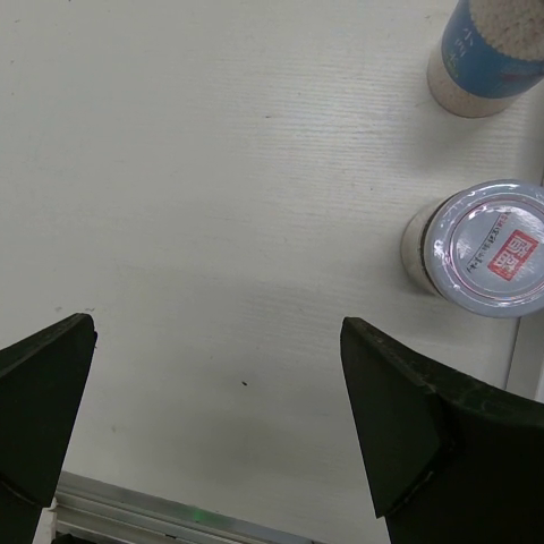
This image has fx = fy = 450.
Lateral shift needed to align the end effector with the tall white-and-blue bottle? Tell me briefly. Just about 0.128 m to the right.
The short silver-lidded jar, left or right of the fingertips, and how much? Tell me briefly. Close to 0.120 m to the right.
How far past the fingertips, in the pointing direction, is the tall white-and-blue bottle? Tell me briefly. 0.115 m in the pointing direction.
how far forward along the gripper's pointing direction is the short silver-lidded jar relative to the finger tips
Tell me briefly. 0.052 m or so.
